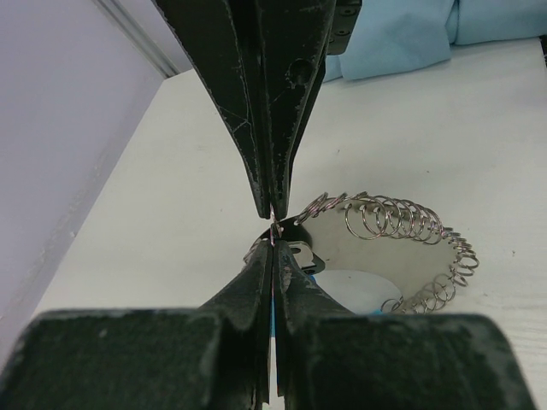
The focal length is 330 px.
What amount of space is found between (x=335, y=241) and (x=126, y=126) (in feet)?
2.254

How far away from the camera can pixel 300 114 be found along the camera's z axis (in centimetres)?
11.7

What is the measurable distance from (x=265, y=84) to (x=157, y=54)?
0.818m

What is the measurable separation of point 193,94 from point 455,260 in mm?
599

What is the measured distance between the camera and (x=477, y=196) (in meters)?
0.288

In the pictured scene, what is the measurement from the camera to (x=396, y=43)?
39.4 centimetres

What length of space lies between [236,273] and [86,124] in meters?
0.502

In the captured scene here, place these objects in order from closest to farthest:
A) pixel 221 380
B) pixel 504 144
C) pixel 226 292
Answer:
1. pixel 221 380
2. pixel 226 292
3. pixel 504 144

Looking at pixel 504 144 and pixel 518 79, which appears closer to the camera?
pixel 504 144

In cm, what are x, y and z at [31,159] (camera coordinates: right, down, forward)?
(-43.1, -7.9, 57.5)

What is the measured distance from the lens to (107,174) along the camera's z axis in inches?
26.51

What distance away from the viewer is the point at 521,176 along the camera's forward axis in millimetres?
279

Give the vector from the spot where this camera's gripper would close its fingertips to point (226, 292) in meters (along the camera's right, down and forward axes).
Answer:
(-0.011, 0.004, -0.060)

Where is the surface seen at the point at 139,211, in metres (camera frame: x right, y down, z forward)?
(-0.226, 0.011, 0.541)

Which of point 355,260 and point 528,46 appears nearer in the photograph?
point 355,260

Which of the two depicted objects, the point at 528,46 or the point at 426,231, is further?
the point at 528,46

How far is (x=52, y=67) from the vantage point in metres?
0.614

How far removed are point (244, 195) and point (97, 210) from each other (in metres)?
0.338

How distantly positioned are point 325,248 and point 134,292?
13.88 inches

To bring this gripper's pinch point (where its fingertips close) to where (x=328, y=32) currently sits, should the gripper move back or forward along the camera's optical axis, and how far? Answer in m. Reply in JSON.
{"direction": "back", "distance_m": 0.052}

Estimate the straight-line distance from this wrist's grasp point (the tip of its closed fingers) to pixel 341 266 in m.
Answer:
0.063

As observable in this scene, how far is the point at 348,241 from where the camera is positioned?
0.600 ft

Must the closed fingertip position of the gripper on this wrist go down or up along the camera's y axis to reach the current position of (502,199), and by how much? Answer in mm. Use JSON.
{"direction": "up", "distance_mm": 23}

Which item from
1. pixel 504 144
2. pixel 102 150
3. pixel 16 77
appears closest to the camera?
pixel 504 144

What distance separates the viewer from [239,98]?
4.41 inches

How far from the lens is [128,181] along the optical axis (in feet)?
2.016

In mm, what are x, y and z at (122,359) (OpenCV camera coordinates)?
(-15, 14, 31)
